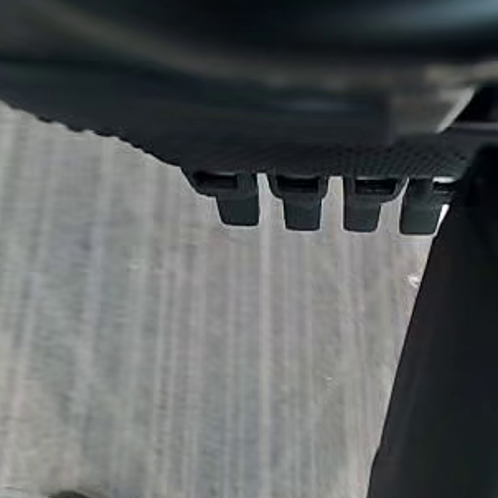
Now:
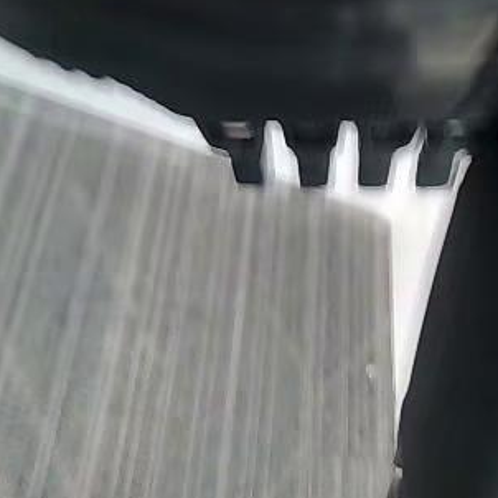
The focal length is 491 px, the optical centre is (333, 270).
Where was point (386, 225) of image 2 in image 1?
hidden
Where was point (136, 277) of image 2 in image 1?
[155, 200]
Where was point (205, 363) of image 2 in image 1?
[235, 280]
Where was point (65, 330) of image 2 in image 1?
[90, 255]
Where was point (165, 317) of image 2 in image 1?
[189, 236]
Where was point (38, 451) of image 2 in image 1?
[78, 370]
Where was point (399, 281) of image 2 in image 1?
hidden
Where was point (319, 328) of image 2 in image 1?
[352, 238]
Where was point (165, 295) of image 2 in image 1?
[187, 215]
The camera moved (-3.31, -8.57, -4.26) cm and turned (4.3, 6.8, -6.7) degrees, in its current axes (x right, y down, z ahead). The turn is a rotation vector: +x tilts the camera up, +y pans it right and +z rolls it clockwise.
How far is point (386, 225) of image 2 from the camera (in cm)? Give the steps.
Same point in image 1: hidden, so can't triangulate
Depth ≈ 92.3 cm
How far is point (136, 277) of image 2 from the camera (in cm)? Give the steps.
Same point in image 1: (155, 200)
Lens distortion: small
With the camera's turn undone = (155, 200) rotated by (-4.3, -6.8, 6.7) degrees = (96, 210)
Disparity in y = 210 - 277 = -67 px
Pixels from centre = 210 - 270 = -60 px
Depth = (focal length · move down - pixels from centre · move ahead) / disparity = (491 · (-8.57) - (-60) · (-4.26)) / (-67) = (-4207.87 - 255.6) / (-67) = -4463.47 / (-67) = 66.6 cm
